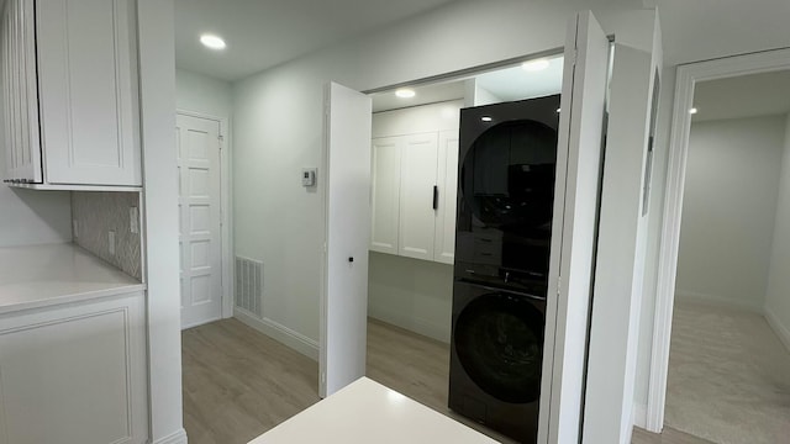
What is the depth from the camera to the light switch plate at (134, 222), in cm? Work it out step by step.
Edges: (134, 206), (134, 233)
Actual size parallel to the image plane: about 14.2 cm
Apparent size = 233 - 206 = 27 px
Focal length: about 350 px
Depth = focal length * actual size / apparent size = 350 * 14.2 / 27 = 184.1 cm
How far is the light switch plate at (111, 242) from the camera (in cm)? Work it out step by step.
Edges: (111, 231), (111, 254)
Actual size parallel to the image plane: about 14.8 cm
Apparent size = 254 - 231 = 23 px
Depth = focal length * actual size / apparent size = 350 * 14.8 / 23 = 225.2 cm
